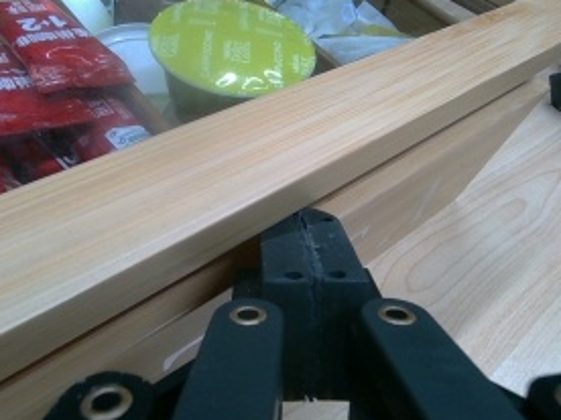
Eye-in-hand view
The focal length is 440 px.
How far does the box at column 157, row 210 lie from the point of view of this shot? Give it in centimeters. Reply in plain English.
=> Measured from the camera, the box at column 157, row 210 is 7 cm away.
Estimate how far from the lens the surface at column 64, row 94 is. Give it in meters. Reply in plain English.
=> The surface at column 64, row 94 appears at a camera distance of 0.12 m.
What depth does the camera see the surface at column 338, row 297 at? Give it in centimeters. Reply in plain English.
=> In this image, the depth of the surface at column 338, row 297 is roughly 8 cm.
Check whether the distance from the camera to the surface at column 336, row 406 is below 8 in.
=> yes
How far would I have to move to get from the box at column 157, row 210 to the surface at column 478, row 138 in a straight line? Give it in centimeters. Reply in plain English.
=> Between the box at column 157, row 210 and the surface at column 478, row 138, the distance is 14 cm.
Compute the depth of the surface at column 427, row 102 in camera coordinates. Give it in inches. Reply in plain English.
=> The distance between the lens and the surface at column 427, row 102 is 4 in.
